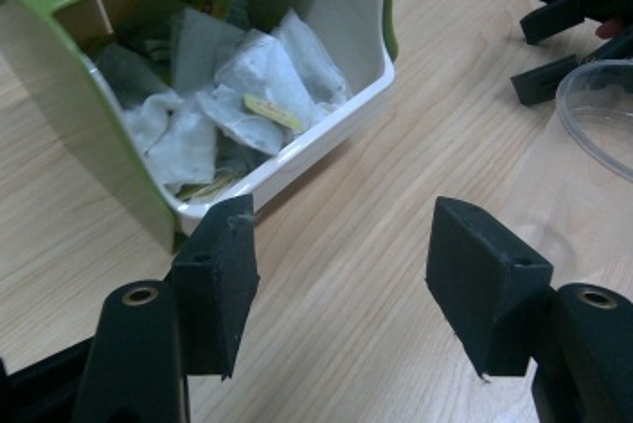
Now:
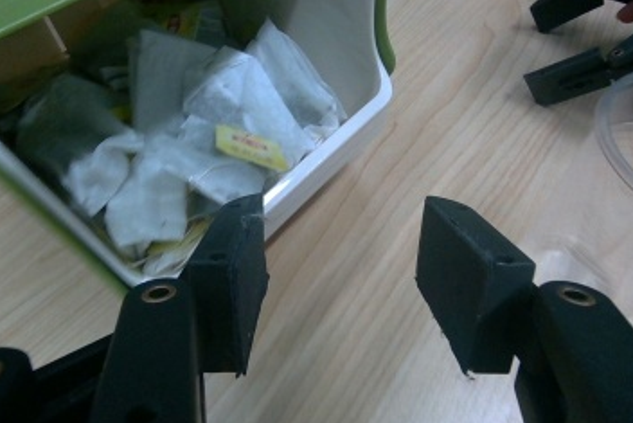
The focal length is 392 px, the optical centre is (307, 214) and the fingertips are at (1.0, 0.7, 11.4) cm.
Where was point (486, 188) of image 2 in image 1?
[472, 171]
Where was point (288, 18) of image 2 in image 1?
[308, 11]
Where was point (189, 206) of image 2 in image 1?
[218, 156]
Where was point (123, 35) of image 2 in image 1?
[165, 14]
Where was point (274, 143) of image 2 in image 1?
[291, 112]
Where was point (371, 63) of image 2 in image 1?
[377, 52]
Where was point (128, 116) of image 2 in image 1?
[168, 81]
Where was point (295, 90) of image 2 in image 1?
[311, 71]
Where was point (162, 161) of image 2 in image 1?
[202, 111]
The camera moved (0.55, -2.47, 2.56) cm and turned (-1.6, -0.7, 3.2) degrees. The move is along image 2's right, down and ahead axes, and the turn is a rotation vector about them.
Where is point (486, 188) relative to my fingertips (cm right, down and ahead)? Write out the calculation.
Match in image 1: (472, 171)
Lens distortion: small
With the camera's turn undone = (472, 171) rotated by (1.6, 0.7, -3.2) degrees = (475, 150)
Parallax in y = 150 - 188 = -38 px
Pixels from centre = 150 - 214 = -64 px
Depth = (focal length · move down - pixels from centre · move ahead) / parallax = (392 · (-2.47) - (-64) · 2.56) / (-38) = (-968.24 - (-163.84)) / (-38) = -804.4 / (-38) = 21.2 cm
Right of the camera = (x - centre x) · depth / focal length = (486 - 307) · 21.2 / 392 = 9.7 cm
Down from the camera = (y - centre y) · depth / focal length = (188 - 214) · 21.2 / 392 = -1.4 cm
From the fingertips = (right, down, depth) - fingertips = (9.7, -1.4, 21.2) - (1.0, 0.7, 11.4) = (8.7, -2.1, 9.8) cm
Would the fingertips close on that exact spot? no
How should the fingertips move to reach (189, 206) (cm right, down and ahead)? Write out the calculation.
Match in image 1: (218, 156)
Lens distortion: small
With the camera's turn undone = (218, 156) rotated by (1.6, 0.7, -3.2) degrees = (219, 150)
Parallax in y = 150 - 206 = -56 px
Pixels from centre = 150 - 214 = -64 px
Depth = (focal length · move down - pixels from centre · move ahead) / parallax = (392 · (-2.47) - (-64) · 2.56) / (-56) = (-968.24 - (-163.84)) / (-56) = -804.4 / (-56) = 14.4 cm
Right of the camera = (x - centre x) · depth / focal length = (189 - 307) · 14.4 / 392 = -4.3 cm
Down from the camera = (y - centre y) · depth / focal length = (206 - 214) · 14.4 / 392 = -0.3 cm
From the fingertips = (right, down, depth) - fingertips = (-4.3, -0.3, 14.4) - (1.0, 0.7, 11.4) = (-5.3, -1.0, 3.0) cm
Would the fingertips close on that exact spot? no
